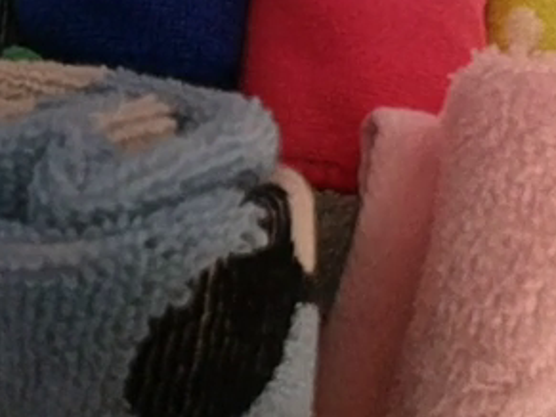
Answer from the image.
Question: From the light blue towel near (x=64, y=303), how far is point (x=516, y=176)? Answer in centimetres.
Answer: Roughly 6.0 centimetres in a straight line.

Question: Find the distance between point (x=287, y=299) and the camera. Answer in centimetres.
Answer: That's 7.5 centimetres.

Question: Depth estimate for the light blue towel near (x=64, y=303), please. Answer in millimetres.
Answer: 66 millimetres or so.

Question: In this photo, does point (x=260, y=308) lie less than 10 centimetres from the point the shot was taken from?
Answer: yep

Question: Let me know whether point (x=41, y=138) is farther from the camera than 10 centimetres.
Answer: nope

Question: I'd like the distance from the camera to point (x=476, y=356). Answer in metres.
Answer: Point (x=476, y=356) sits about 0.087 metres away.

